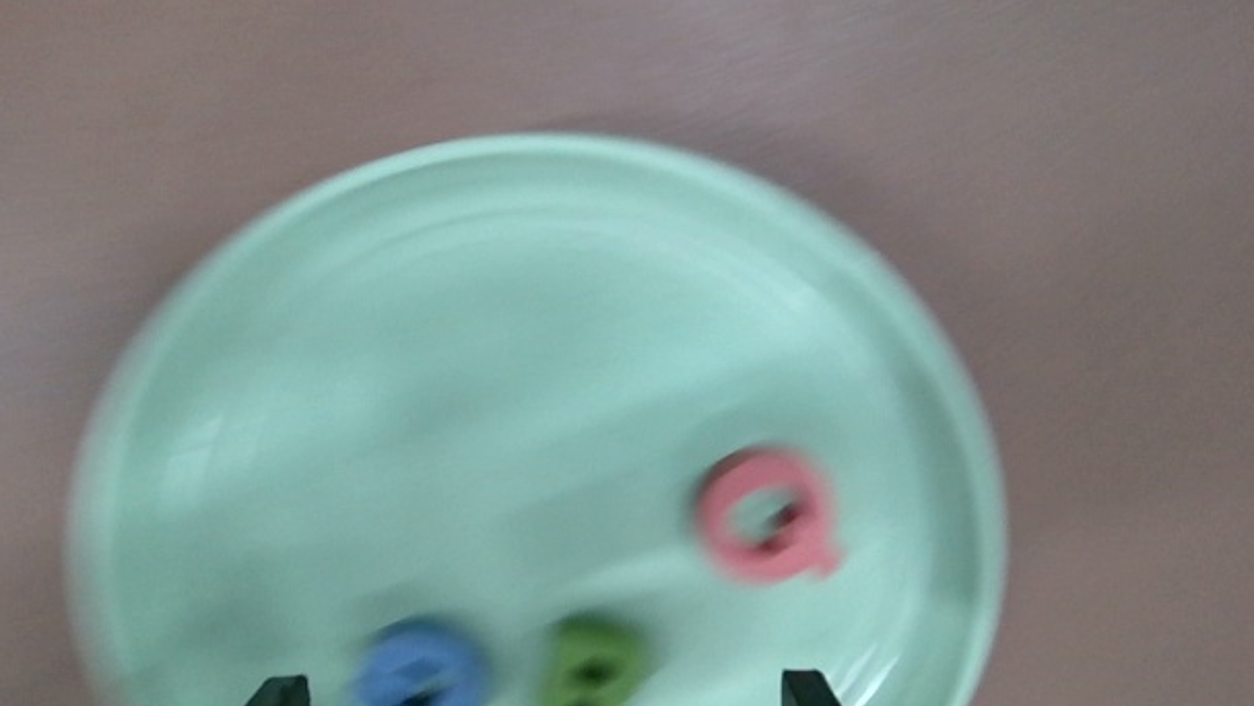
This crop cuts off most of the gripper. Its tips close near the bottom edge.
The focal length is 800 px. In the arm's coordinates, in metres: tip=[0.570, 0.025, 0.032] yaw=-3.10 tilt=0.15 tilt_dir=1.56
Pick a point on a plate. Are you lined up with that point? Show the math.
Plate: at (452, 310)
Spot straight below the gripper: (554, 598)
Error right in the picture ~ -0.021 m
Error up in the picture ~ 0.073 m
Picture right, in the arm's axes = (cos(yaw), sin(yaw)) = (cos(-3.10), sin(-3.10)) = (-0.999, -0.042)
Picture up, in the arm's axes = (-sin(yaw), cos(yaw)) = (0.042, -0.999)
Move = error right * picture right + error up * picture up = -0.021 * (-0.999, -0.042) + 0.073 * (0.042, -0.999) = (0.024, -0.072) m
New position = tip + move = (0.570, 0.025) + (0.024, -0.072) = (0.594, -0.047) m
Distance to move = sqrt(0.024**2 + (-0.072)**2) = 0.076 m
Lined up (within 0.02 m)? 0.076 >= 0.02, so no
